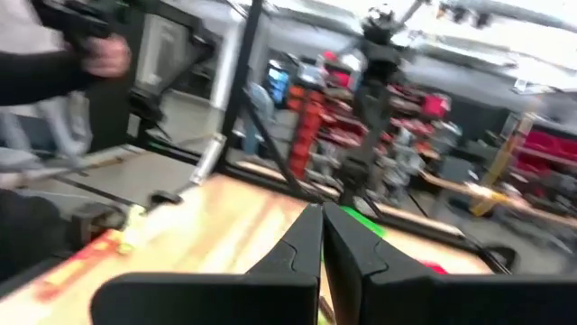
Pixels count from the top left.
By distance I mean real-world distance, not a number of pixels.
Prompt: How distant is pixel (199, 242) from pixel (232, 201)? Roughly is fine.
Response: roughly 8 in

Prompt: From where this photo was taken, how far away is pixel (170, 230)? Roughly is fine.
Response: roughly 19 in

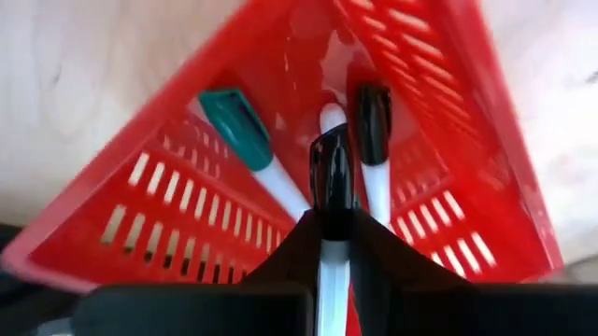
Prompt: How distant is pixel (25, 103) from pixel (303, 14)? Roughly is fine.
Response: roughly 4 in

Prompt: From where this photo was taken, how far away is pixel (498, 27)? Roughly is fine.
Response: roughly 4 in

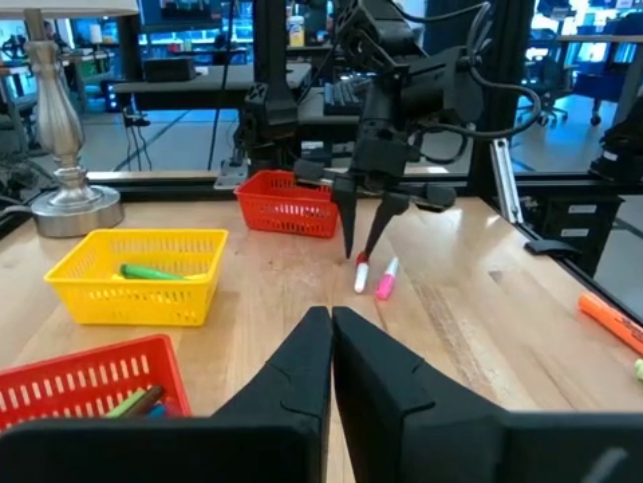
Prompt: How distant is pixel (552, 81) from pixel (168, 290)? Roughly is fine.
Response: roughly 190 in

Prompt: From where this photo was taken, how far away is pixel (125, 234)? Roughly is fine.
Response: roughly 19 in

